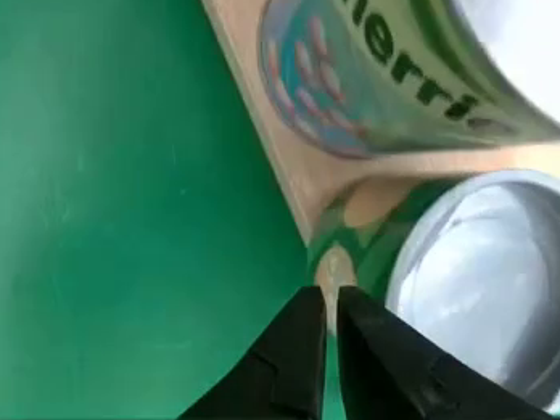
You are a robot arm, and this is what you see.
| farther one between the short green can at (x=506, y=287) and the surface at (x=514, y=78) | The short green can at (x=506, y=287) |
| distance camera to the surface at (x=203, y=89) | 20 centimeters |
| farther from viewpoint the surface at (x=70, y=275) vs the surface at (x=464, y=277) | The surface at (x=70, y=275) |
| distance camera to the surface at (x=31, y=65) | 18 centimeters |
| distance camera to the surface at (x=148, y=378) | 20 centimeters |
